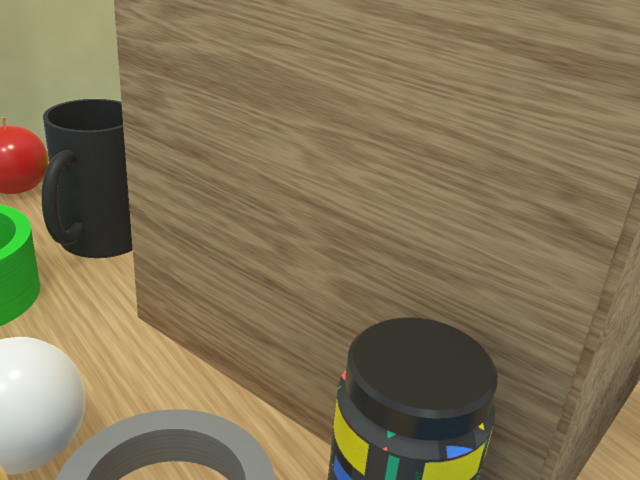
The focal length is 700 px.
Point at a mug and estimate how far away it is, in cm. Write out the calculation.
Pixel: (87, 178)
Edge pixels: (77, 100), (89, 257)
Size in pixels = √((89 - 77)² + (257 - 100)²) = 157 px
Actual size ≈ 12.0 cm
Depth = focal length · actual size / size in pixels = 700 · 12.0 / 157 = 53.5 cm
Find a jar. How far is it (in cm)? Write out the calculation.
Pixel: (413, 404)
Edge pixels: (337, 396), (493, 407)
Size in pixels = √((493 - 337)² + (407 - 396)²) = 156 px
Actual size ≈ 6.0 cm
Depth = focal length · actual size / size in pixels = 700 · 6.0 / 156 = 26.9 cm
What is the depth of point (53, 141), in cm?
49.7
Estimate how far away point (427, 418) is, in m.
0.247
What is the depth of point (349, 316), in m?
0.345
